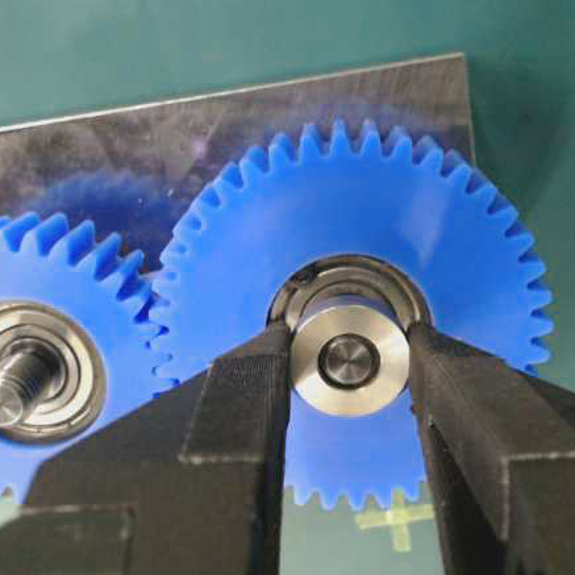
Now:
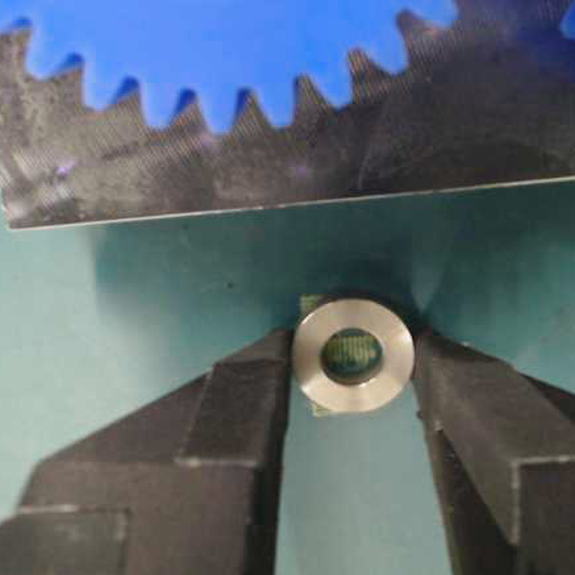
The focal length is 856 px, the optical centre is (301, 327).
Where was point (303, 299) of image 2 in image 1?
hidden
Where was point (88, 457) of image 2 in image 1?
on the gripper
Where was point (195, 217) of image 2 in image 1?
hidden
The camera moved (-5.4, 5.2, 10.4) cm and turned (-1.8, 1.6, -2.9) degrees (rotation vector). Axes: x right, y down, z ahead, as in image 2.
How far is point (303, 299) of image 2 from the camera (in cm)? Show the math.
Same point in image 1: hidden, so can't triangulate
Depth ≈ 16.3 cm
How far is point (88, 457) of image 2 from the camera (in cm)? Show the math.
Same point in image 1: it moves with the camera, so can't triangulate
Depth ≈ 9.3 cm
